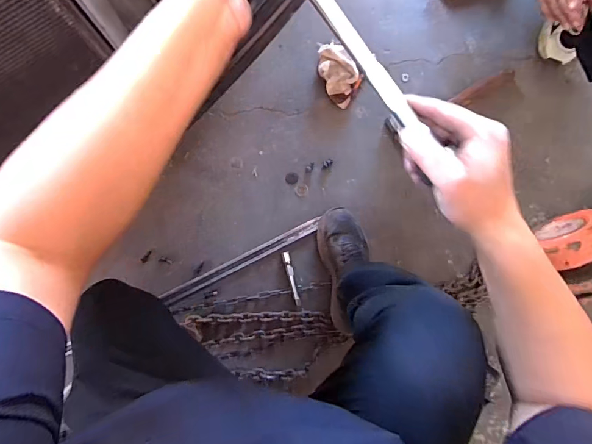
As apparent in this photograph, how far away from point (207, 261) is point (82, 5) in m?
0.57

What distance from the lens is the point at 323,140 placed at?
87.2cm

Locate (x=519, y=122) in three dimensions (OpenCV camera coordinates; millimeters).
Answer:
(514, -230, 884)

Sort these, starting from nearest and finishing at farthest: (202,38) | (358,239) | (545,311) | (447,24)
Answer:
(202,38) → (545,311) → (358,239) → (447,24)

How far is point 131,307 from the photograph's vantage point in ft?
2.17

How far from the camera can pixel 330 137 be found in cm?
86.9

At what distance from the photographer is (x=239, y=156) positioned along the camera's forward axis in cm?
87.9

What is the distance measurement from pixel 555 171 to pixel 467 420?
2.595ft

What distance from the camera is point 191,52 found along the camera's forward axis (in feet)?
0.90

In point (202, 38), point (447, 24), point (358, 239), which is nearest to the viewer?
point (202, 38)

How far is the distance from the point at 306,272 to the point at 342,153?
0.941 ft

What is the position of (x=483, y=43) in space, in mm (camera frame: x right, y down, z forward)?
(442, -422, 904)

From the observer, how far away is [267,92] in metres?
0.88

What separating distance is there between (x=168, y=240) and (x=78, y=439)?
2.204ft

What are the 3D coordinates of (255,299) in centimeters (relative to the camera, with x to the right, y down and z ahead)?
(-9.4, 17.9, 85.9)

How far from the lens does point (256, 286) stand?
2.820 feet

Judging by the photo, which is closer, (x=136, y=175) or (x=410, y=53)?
(x=136, y=175)

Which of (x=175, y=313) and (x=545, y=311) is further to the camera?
(x=175, y=313)

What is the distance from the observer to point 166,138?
30.0cm

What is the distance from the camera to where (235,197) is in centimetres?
87.2

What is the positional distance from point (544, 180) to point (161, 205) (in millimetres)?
908

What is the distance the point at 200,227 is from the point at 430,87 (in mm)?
632
